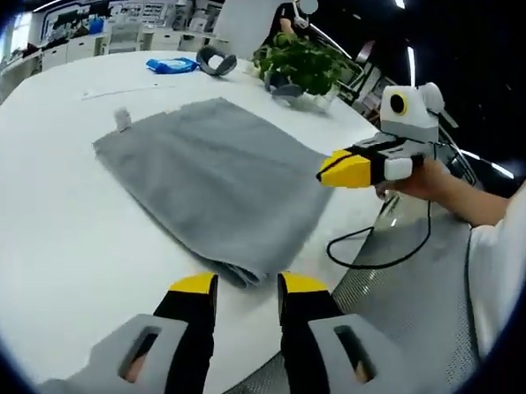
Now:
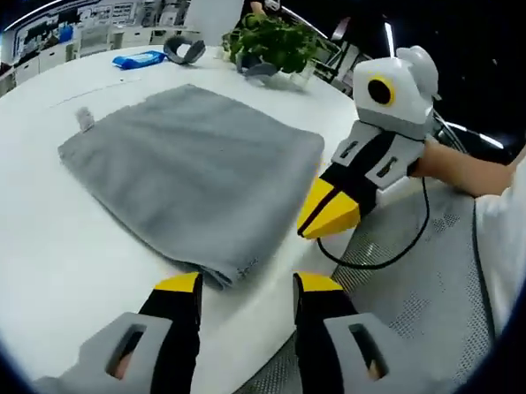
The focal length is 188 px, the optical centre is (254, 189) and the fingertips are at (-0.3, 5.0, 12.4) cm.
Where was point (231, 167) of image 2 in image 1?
[257, 183]
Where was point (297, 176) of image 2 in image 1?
[316, 197]
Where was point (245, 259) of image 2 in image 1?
[269, 263]
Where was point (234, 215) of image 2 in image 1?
[259, 225]
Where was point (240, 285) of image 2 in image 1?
[265, 285]
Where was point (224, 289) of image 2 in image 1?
[247, 287]
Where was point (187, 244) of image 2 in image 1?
[217, 246]
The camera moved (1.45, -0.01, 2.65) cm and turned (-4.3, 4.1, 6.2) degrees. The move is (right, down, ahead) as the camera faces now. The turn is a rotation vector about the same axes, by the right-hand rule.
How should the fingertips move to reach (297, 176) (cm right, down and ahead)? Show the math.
Match in image 1: (316, 197)
Lens distortion: small
Corrected for the turn = (316, 197) rotated by (4.3, -4.1, -6.2) degrees = (301, 177)
Disparity in x = 301 - 297 = 4 px, too small to triangulate
Depth by eye ≈ 28.0 cm
Right of the camera = (x - centre x) × depth / focal length = (297 - 254) × 28.0 / 188 = 6.4 cm
Down from the camera = (y - centre y) × depth / focal length = (176 - 189) × 28.0 / 188 = -1.9 cm
Offset = (right, down, depth) - fingertips = (6.4, -1.9, 28.0) - (-0.3, 5.0, 12.4) = (6.7, -6.9, 15.6) cm
Between the fingers? no
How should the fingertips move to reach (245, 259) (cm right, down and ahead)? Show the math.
Match in image 1: (269, 263)
Lens distortion: too large to triangulate
Depth by eye ≈ 16.9 cm
Right of the camera ≈ -0.9 cm
Down from the camera ≈ 6.6 cm
Offset = (right, down, depth) - fingertips = (-0.9, 6.6, 16.9) - (-0.3, 5.0, 12.4) = (-0.6, 1.6, 4.5) cm
Between the fingers? no
